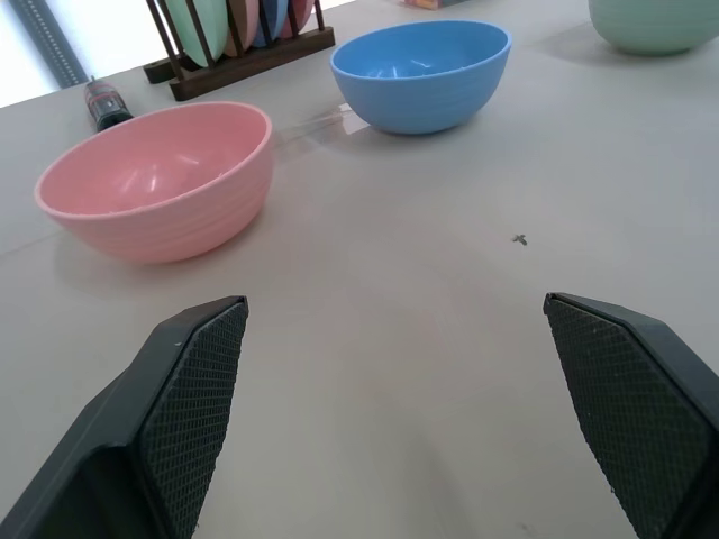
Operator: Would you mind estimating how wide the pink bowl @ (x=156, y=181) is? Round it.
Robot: 5 inches
